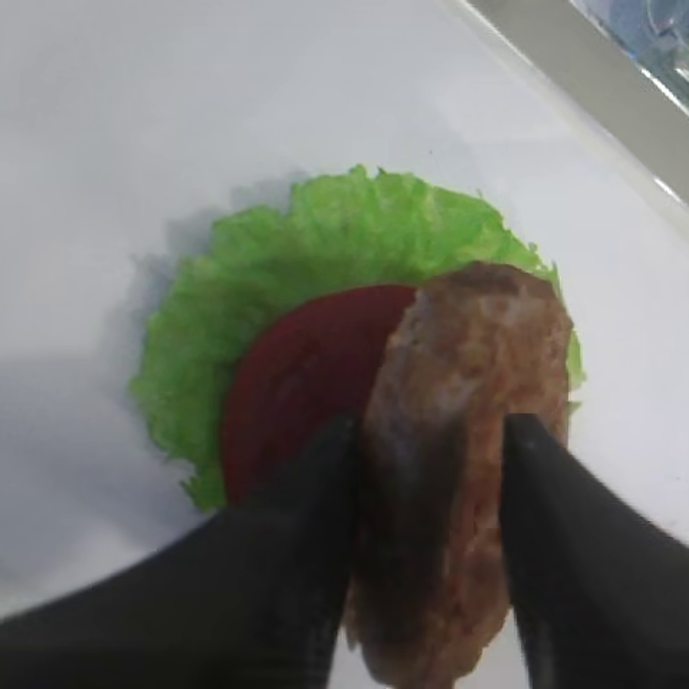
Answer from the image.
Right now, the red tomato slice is 2.4 inches from the gripper tips.
